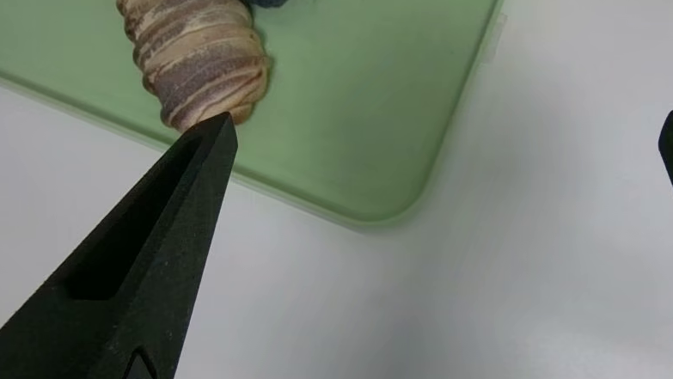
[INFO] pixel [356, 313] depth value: 11.7 inches.
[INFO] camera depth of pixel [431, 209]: 11.6 inches.
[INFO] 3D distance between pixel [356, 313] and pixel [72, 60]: 9.6 inches.
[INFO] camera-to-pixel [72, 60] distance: 14.6 inches.
